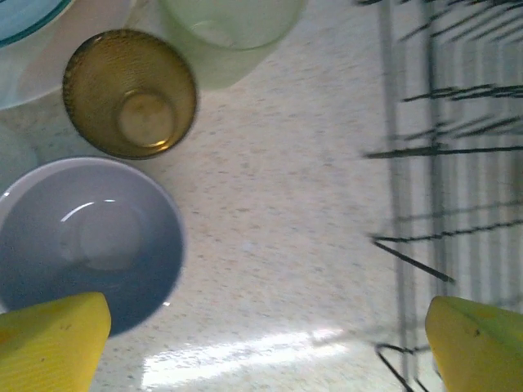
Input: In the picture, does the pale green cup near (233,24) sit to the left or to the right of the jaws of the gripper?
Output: left
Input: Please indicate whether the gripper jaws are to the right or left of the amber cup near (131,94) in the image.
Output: right
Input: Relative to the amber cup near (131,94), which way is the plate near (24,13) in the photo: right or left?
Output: left
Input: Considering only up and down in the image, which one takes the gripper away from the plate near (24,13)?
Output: down
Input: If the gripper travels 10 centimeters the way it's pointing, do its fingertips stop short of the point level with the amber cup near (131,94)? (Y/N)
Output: Y
